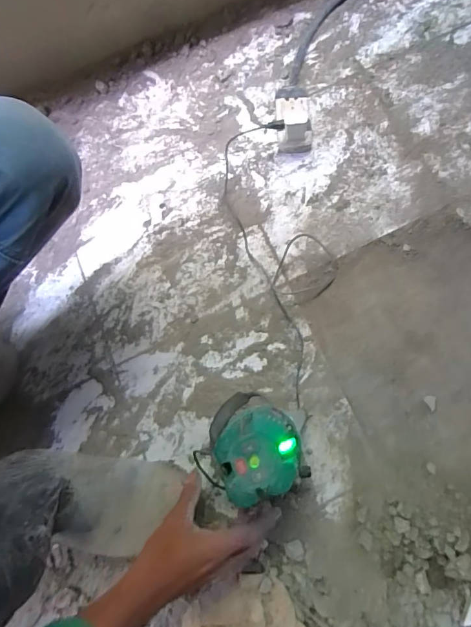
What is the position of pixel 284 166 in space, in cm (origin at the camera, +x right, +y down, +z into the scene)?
(8.9, -26.7, 68.4)

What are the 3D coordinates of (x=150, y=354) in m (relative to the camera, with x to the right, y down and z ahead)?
(-0.126, 0.052, 0.675)

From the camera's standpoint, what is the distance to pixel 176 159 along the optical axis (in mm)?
725

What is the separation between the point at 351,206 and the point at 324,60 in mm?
305

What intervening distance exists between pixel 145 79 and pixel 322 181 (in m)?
0.410

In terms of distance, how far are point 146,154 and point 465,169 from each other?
22.29 inches

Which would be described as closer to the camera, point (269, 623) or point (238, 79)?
point (269, 623)

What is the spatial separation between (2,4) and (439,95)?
767mm

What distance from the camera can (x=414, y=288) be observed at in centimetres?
63.2

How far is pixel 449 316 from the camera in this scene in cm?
62.1

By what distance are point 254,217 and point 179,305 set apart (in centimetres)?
19.0

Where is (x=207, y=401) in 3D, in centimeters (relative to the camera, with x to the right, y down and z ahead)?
(-3.7, 11.9, 65.0)

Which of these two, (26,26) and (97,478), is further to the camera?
(26,26)

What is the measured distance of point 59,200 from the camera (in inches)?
15.89

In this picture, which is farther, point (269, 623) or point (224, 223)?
point (224, 223)

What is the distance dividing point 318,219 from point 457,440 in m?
0.388

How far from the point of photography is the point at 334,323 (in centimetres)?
63.7

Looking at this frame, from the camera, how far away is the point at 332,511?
1.970 ft

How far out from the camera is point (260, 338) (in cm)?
64.9

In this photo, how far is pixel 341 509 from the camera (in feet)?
1.965

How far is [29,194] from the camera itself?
1.255ft
